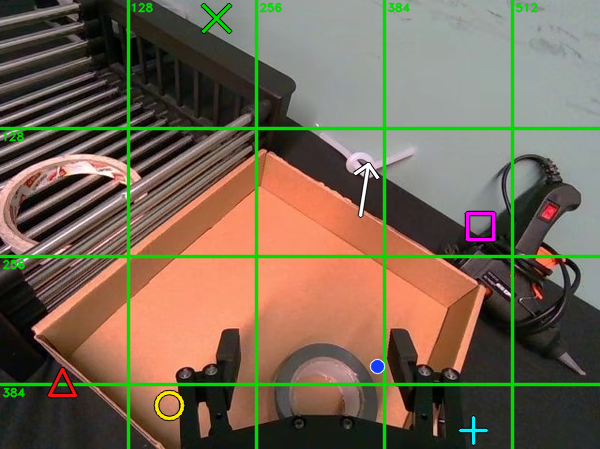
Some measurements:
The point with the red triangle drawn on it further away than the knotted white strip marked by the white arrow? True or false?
false

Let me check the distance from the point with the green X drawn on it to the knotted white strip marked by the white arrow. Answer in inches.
8.9 inches

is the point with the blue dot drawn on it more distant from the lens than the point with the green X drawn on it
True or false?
false

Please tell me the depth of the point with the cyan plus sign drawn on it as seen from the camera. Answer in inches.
9.3 inches

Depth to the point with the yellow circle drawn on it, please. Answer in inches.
8.2 inches

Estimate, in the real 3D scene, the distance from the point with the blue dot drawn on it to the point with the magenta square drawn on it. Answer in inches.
6.9 inches

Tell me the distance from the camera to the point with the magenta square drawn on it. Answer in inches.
13.4 inches

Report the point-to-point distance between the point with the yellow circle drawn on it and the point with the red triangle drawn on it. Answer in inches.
2.4 inches

